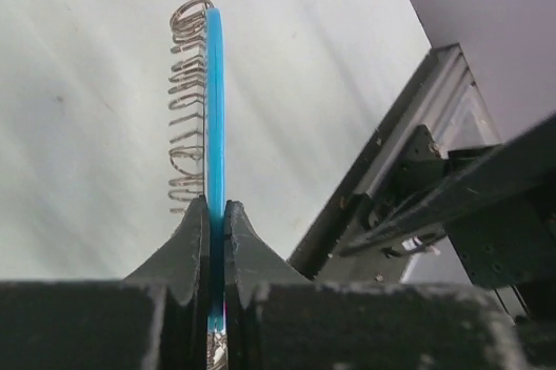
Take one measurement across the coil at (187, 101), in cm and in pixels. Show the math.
Real size ≈ 19.1 cm
Opposite edges: (182, 213), (192, 0)
Size in pixels = √((192 - 182)² + (213 - 0)²) = 213 px
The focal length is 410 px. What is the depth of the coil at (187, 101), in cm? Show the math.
Depth = focal length · real size / size in pixels = 410 · 19.1 / 213 = 36.8 cm
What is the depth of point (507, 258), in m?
0.202
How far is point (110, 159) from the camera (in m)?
0.310
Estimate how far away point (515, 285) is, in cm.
20.2
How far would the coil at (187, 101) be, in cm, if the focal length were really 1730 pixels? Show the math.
Depth = focal length · real size / size in pixels = 1730 · 19.1 / 213 = 155.1 cm
